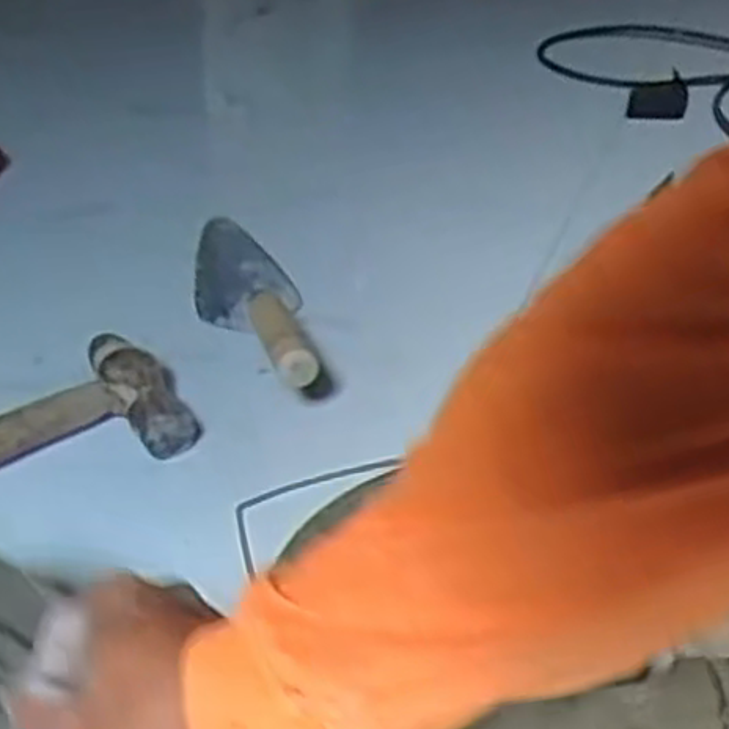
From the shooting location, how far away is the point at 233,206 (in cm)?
133.7

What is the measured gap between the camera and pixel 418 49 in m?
1.540

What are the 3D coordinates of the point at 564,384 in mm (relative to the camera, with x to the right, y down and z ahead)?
(46, 5, 256)

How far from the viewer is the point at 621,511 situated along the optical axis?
0.248 metres

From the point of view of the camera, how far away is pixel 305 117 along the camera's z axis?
1.382m

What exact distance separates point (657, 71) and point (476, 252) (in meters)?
0.347

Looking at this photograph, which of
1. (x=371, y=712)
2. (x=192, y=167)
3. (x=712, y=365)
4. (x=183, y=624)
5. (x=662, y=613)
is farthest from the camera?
(x=192, y=167)

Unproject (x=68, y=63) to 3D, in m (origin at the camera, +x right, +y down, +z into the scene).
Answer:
(-0.404, -0.410, 1.520)

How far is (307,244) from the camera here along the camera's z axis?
1.333 meters

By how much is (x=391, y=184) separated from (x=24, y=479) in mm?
707

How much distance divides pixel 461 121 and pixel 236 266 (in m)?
0.504

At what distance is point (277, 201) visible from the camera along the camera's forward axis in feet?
4.342

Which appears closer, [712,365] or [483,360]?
[712,365]

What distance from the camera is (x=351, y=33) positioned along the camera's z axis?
5.060 ft

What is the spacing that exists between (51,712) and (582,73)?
1296 mm

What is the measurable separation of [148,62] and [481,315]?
0.543m

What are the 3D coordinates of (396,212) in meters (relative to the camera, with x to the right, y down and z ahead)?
(0.040, -0.191, 1.398)

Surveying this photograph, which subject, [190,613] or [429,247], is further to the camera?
[429,247]

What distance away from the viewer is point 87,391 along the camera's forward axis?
2.858 ft

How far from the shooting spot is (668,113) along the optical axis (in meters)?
1.385

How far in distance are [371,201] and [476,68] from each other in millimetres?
279

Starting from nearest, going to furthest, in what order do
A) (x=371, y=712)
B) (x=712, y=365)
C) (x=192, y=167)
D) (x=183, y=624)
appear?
(x=712, y=365), (x=371, y=712), (x=183, y=624), (x=192, y=167)

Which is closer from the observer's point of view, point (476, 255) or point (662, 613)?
point (662, 613)
